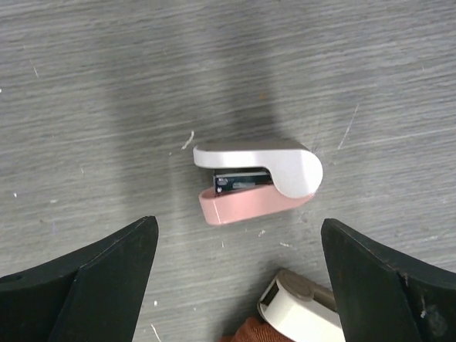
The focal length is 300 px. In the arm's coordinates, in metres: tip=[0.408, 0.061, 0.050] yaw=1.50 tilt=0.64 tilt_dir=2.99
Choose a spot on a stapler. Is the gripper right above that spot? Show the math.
Stapler: at (261, 177)
Going straight down, the gripper lands at: (237, 215)
Error right in the picture ≈ 0.013 m
Error up in the picture ≈ 0.021 m
Picture right, in the arm's axes = (cos(yaw), sin(yaw)) = (cos(1.50), sin(1.50)) = (0.071, 0.997)
Picture up, in the arm's axes = (-sin(yaw), cos(yaw)) = (-0.997, 0.071)
Move = error right × picture right + error up × picture up = 0.013 × (0.071, 0.997) + 0.021 × (-0.997, 0.071) = (-0.020, 0.014) m
Target = tip + move = (0.408, 0.061) + (-0.020, 0.014) = (0.388, 0.075) m
Length of the move = √((-0.020)² + 0.014²) = 0.024 m
Lined up (within 0.02 m)? 0.024 ≥ 0.02, so no
